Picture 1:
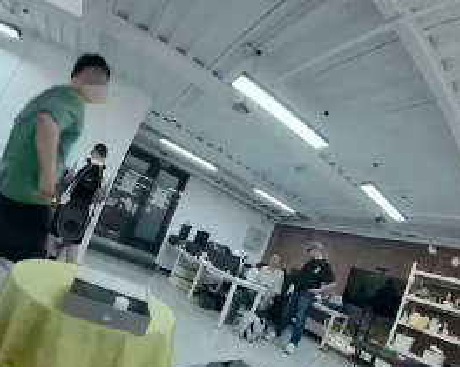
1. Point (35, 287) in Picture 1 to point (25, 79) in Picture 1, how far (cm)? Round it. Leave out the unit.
390
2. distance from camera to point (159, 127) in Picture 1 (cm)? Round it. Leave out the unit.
482
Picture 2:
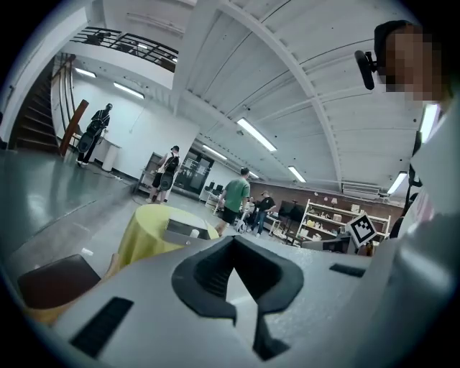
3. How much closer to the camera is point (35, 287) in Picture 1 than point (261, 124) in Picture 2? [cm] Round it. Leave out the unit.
193
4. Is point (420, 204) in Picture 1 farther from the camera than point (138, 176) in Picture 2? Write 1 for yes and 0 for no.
1
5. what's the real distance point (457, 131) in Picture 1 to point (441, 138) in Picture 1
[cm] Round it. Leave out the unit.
53
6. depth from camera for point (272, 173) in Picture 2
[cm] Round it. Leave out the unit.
528
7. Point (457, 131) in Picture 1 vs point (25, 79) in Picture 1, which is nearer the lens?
point (457, 131) in Picture 1
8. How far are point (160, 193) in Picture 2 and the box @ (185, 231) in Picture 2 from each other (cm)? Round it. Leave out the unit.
284
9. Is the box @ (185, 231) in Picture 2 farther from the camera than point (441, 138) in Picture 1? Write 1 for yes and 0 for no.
0
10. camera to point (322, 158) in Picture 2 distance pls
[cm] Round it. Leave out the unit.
265
